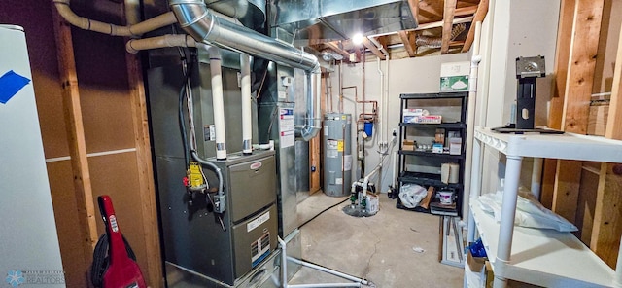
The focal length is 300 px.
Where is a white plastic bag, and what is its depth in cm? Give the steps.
Location: (526, 211)
Endpoints: (479, 198), (577, 229)
Size in the image = sqrt((577 - 479)^2 + (229 - 198)^2) = 103 px
Real size ≈ 50.6 cm
Distance = focal length * real size / size in the image = 300 * 50.6 / 103 = 147.4 cm
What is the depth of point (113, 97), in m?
2.004
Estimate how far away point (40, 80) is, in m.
1.691
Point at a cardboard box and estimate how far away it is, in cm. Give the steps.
Location: (424, 119)
Endpoints: (404, 119), (441, 119)
Size in the image = 441 - 404 = 37 px
Real size ≈ 45.4 cm
Distance = focal length * real size / size in the image = 300 * 45.4 / 37 = 368.1 cm
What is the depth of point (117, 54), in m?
2.010
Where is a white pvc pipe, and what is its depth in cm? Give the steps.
Location: (470, 115)
Endpoints: (465, 214), (478, 21)
Size in the image = sqrt((478 - 465)^2 + (214 - 21)^2) = 193 px
Real size ≈ 176.4 cm
Distance = focal length * real size / size in the image = 300 * 176.4 / 193 = 274.2 cm
